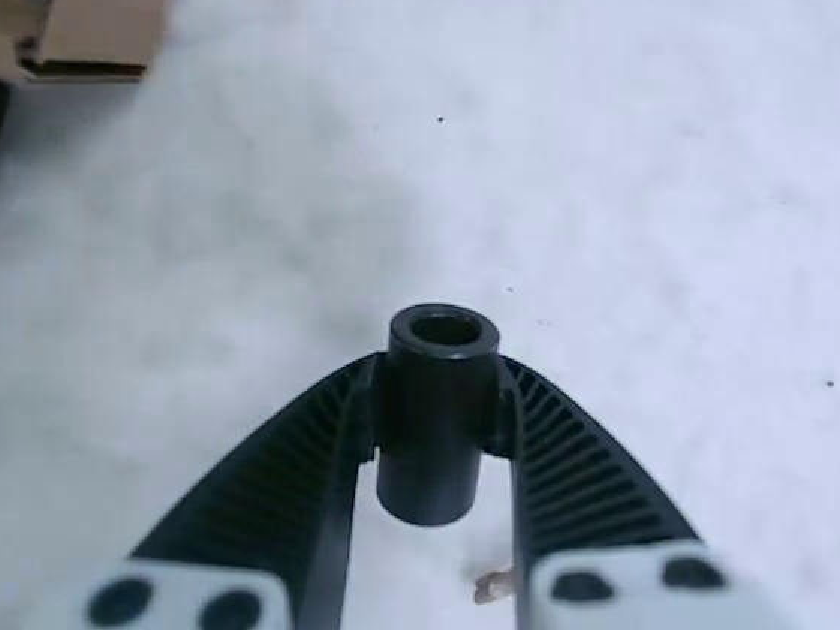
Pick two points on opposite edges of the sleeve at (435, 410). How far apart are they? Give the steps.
Physical span: about 4.1 cm
Opposite edges: (427, 526), (444, 304)
Span in the image = sqrt((444 - 427)^2 + (526 - 304)^2) = 223 px
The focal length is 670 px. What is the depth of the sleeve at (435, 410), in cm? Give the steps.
Distance = focal length * physical span / span in the image = 670 * 4.1 / 223 = 12.3 cm
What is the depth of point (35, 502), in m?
0.163
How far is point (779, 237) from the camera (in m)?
0.136
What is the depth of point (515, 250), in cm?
13.9
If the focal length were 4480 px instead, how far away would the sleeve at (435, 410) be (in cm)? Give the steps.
Distance = focal length * physical span / span in the image = 4480 * 4.1 / 223 = 82.4 cm
